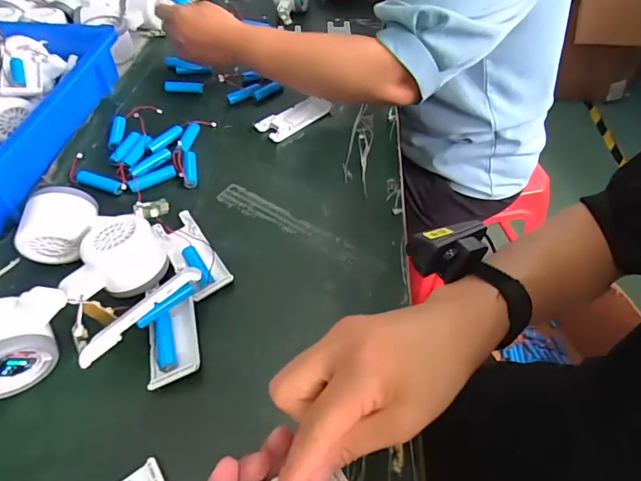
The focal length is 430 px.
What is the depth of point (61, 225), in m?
0.379
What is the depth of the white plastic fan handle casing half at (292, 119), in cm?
57.5
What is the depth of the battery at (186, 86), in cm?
60.1
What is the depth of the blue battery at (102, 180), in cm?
47.5
